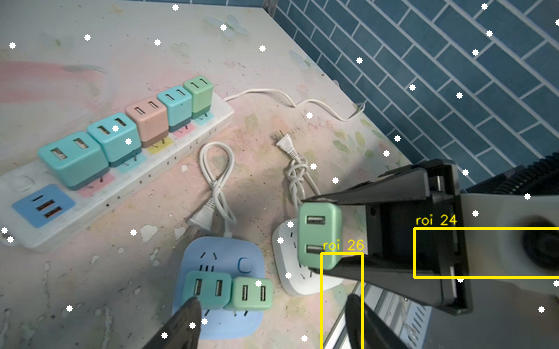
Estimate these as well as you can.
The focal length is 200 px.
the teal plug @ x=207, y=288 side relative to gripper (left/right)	left
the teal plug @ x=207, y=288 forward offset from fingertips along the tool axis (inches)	2
